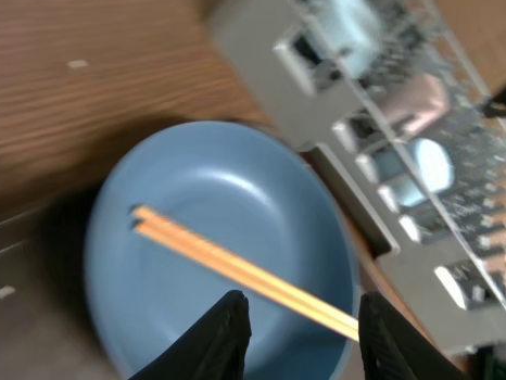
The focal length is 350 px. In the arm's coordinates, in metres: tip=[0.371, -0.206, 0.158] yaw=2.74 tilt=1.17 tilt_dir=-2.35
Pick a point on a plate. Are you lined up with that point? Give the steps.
Plate: at (211, 173)
Spot straight below the gripper: (125, 355)
Error right in the image ≈ 0.034 m
Error up in the image ≈ 0.137 m
Image right, in the arm's axes = (cos(yaw), sin(yaw)) = (cos(2.74), sin(2.74)) = (-0.920, 0.391)
Image up, in the arm's axes = (-sin(yaw), cos(yaw)) = (-0.391, -0.920)
Move = error right * image right + error up * image up = 0.034 * (-0.920, 0.391) + 0.137 * (-0.391, -0.920) = (-0.085, -0.113) m
New position = tip + move = (0.371, -0.206) + (-0.085, -0.113) = (0.286, -0.319) m
Distance to move = sqrt((-0.085)^2 + (-0.113)^2) = 0.141 m
Lined up (within 0.02 m)? 0.141 >= 0.02, so no
